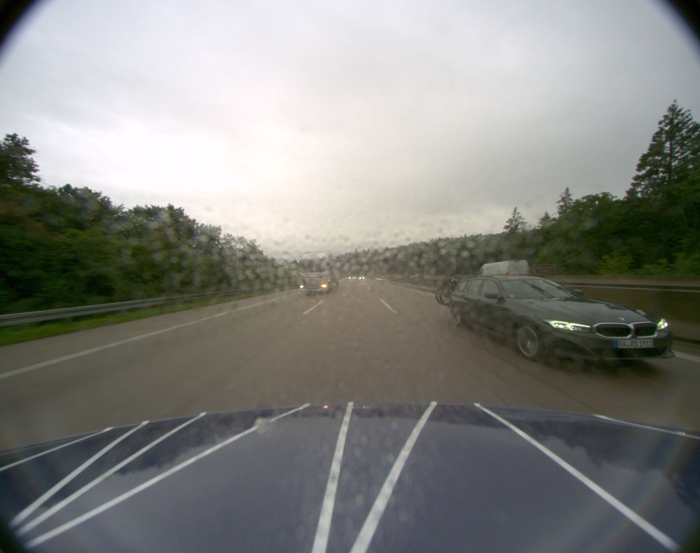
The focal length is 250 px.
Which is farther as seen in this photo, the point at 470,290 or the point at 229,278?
the point at 229,278

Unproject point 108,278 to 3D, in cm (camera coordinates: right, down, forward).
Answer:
(-1199, -4, 1216)

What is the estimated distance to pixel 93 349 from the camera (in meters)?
6.31

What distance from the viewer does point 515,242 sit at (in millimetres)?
72651

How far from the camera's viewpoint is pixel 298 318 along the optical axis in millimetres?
9967

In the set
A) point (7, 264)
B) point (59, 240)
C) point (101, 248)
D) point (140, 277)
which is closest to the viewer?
point (7, 264)

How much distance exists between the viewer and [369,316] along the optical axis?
1009 cm

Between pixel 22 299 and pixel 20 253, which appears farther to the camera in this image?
pixel 22 299

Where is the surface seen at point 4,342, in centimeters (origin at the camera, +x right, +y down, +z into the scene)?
(-990, 179, 702)

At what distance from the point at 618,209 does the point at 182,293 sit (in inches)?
3400

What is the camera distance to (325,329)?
793cm

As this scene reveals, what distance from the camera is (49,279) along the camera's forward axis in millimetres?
10817

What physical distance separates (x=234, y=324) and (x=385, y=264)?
58.8 meters

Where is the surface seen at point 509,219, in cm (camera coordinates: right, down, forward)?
(5129, -1948, 7991)

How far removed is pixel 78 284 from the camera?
1170cm

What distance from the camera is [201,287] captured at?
1893cm

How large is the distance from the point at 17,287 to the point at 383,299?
16933 millimetres

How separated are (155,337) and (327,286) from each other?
49.7 ft

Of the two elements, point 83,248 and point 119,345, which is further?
point 83,248

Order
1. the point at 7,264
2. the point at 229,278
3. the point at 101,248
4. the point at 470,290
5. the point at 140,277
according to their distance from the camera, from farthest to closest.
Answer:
the point at 229,278 → the point at 140,277 → the point at 101,248 → the point at 7,264 → the point at 470,290

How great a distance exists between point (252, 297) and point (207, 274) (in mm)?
5110

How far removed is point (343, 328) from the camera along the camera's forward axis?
7.90 meters

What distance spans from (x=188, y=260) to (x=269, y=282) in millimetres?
16485
